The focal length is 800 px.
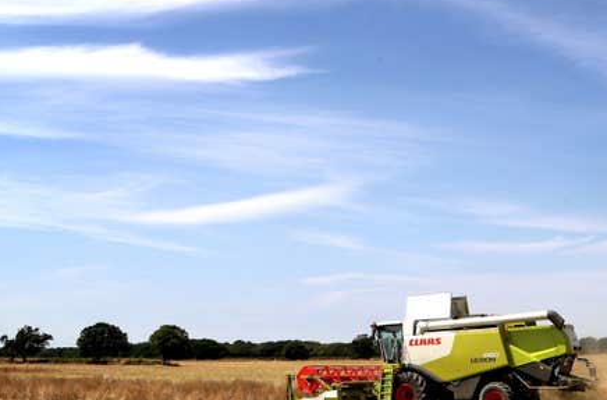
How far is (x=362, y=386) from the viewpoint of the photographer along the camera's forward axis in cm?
2284

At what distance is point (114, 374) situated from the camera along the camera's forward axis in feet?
172

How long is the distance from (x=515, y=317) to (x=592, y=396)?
397 centimetres

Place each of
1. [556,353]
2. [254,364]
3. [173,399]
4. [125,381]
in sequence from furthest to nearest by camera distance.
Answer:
1. [254,364]
2. [125,381]
3. [173,399]
4. [556,353]

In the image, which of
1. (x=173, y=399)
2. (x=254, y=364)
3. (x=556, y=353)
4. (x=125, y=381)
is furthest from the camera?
(x=254, y=364)

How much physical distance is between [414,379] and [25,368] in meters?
46.9

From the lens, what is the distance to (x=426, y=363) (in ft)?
73.5

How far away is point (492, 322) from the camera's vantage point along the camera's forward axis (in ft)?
71.0

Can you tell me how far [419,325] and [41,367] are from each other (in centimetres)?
5060

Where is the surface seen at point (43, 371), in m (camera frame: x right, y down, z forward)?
(-17.88, 11.81, 56.22)

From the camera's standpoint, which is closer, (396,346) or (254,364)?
(396,346)

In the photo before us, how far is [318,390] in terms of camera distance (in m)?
23.1

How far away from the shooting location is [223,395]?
1078 inches

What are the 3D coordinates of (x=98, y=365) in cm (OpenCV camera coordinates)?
(-1785, 1442, 7082)

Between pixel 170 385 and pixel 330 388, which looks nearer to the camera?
pixel 330 388

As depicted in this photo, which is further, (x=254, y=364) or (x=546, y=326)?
(x=254, y=364)

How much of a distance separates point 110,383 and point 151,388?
3.33 m

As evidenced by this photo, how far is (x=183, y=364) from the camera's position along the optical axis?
3097 inches

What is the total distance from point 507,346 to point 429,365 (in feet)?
7.56

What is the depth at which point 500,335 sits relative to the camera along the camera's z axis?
2135 centimetres

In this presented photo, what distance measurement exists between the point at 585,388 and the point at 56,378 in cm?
2150

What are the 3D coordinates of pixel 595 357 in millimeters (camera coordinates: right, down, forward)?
(9355, 5050, 25549)

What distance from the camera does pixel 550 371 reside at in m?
20.8
